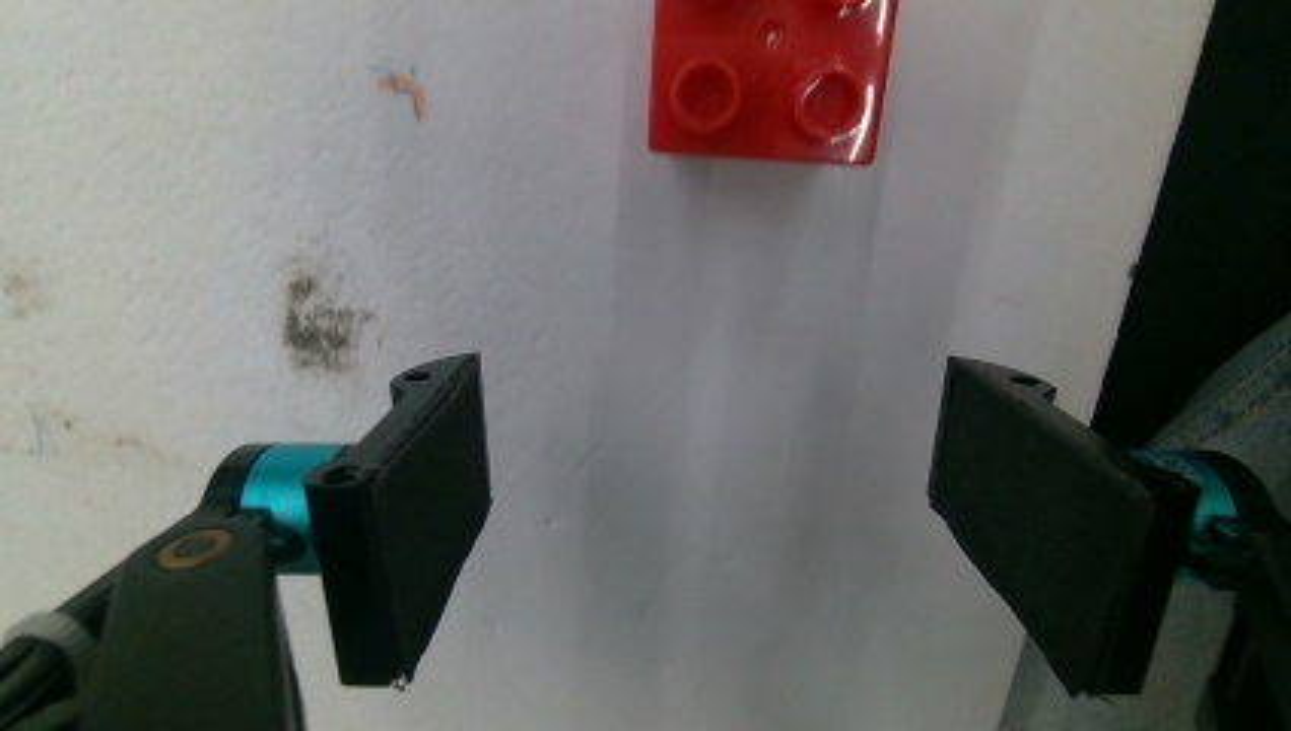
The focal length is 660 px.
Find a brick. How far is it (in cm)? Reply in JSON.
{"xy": [771, 77], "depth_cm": 9.0}
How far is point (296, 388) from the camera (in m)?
0.157
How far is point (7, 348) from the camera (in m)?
0.163
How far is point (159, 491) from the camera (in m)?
0.171
